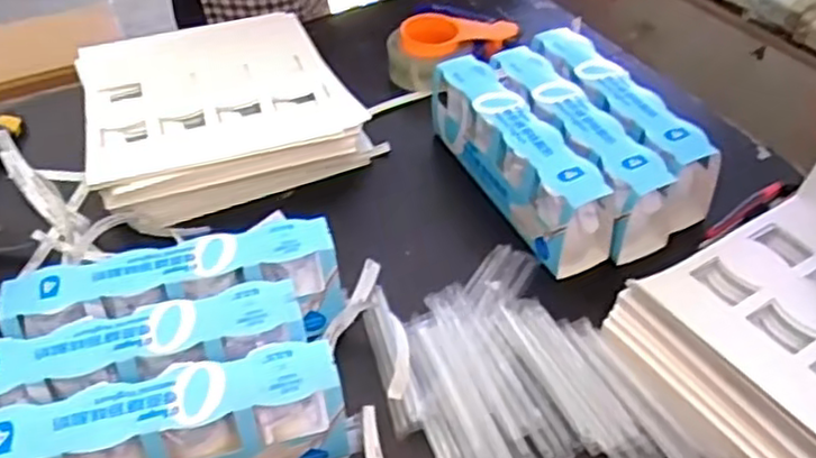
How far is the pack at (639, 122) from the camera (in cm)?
84.3
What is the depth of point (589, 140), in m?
0.782
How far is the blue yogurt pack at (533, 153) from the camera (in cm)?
81.3
